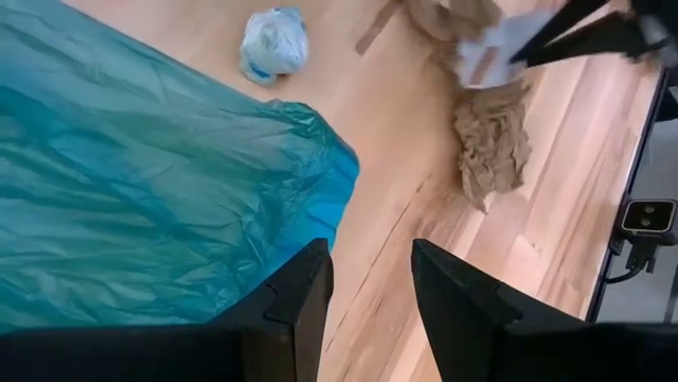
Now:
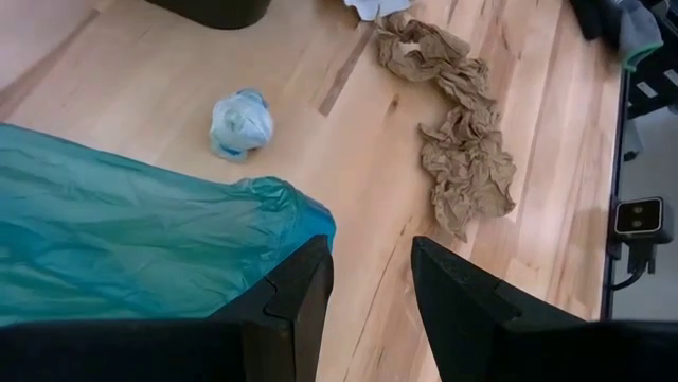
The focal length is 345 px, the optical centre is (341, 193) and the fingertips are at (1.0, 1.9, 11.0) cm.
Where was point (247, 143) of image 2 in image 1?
[279, 65]
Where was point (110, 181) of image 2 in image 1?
[138, 72]
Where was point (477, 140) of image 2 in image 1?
[505, 112]
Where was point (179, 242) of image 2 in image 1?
[201, 152]
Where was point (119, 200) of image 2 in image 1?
[145, 93]
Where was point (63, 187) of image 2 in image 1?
[85, 67]
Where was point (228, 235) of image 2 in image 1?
[253, 153]
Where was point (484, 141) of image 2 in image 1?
[511, 115]
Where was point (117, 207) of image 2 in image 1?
[142, 100]
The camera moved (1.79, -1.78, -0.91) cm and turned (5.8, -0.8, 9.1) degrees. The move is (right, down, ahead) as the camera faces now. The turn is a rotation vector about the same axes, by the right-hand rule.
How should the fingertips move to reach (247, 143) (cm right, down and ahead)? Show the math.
Match in image 1: (279, 65)
Lens distortion: small
Corrected for the turn = (279, 65) rotated by (-5.8, 0.8, -9.1) degrees = (270, 114)
Shift in y = 114 - 143 = -29 px
Pixels from centre = 114 - 193 = -79 px
Depth = (focal length * move down - pixels from centre * move ahead) / shift = (345 * (-1.78) - (-79) * (-0.91)) / (-29) = (-614.1 - 71.89) / (-29) = -685.99 / (-29) = 23.7 cm
Right of the camera = (x - centre x) * depth / focal length = (247 - 341) * 23.7 / 345 = -6.5 cm
Down from the camera = (y - centre y) * depth / focal length = (143 - 193) * 23.7 / 345 = -3.4 cm
Offset = (right, down, depth) - fingertips = (-6.5, -3.4, 23.7) - (1.0, 1.9, 11.0) = (-7.5, -5.3, 12.7) cm
Between the fingers? no
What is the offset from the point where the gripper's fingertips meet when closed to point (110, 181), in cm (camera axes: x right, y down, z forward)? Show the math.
Match in image 1: (138, 72)
Lens distortion: small
Corrected for the turn = (138, 72) rotated by (-5.8, 0.8, -9.1) degrees = (136, 142)
Shift in y = 142 - 181 = -39 px
Pixels from centre = 142 - 193 = -51 px
Depth = (focal length * move down - pixels from centre * move ahead) / shift = (345 * (-1.78) - (-51) * (-0.91)) / (-39) = (-614.1 - 46.41) / (-39) = -660.51 / (-39) = 16.9 cm
Right of the camera ≈ -11.5 cm
Down from the camera ≈ -0.6 cm
Offset = (right, down, depth) - fingertips = (-11.5, -0.6, 16.9) - (1.0, 1.9, 11.0) = (-12.5, -2.5, 5.9) cm
Between the fingers? no
